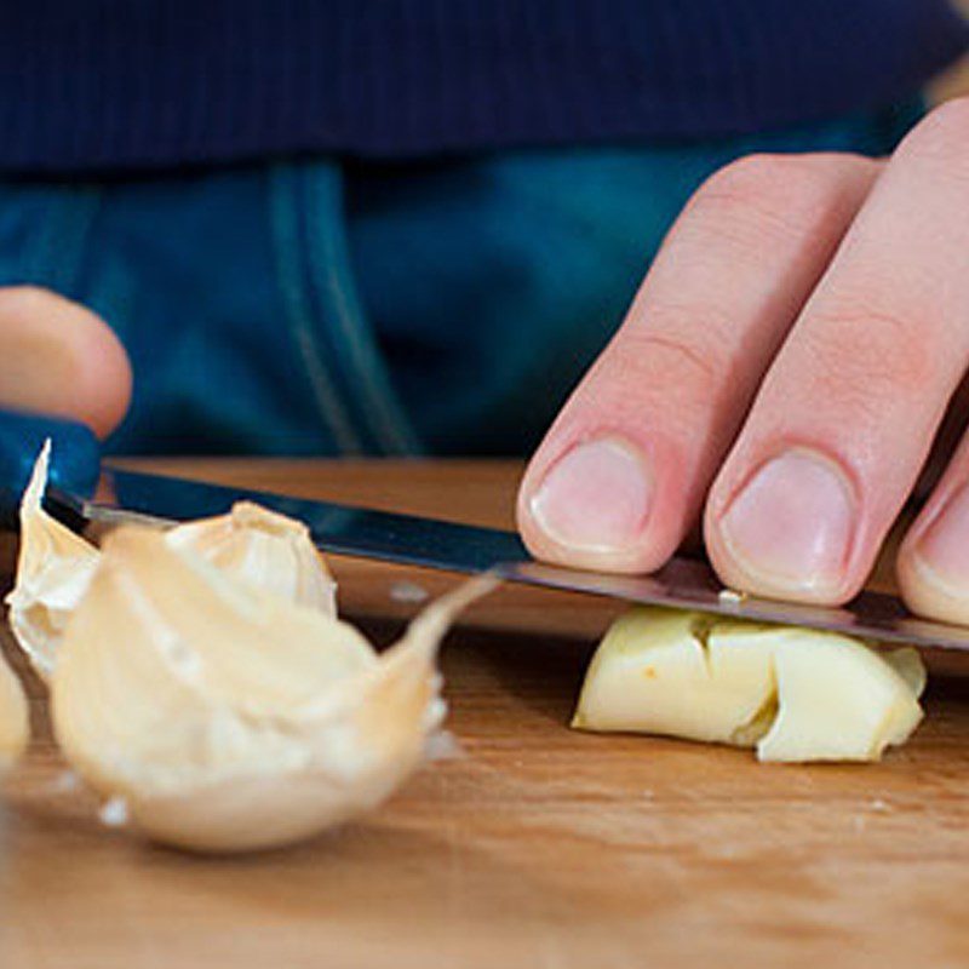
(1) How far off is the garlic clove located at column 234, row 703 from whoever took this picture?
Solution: 22.0 cm
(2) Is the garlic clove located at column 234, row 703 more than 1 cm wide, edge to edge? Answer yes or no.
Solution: yes
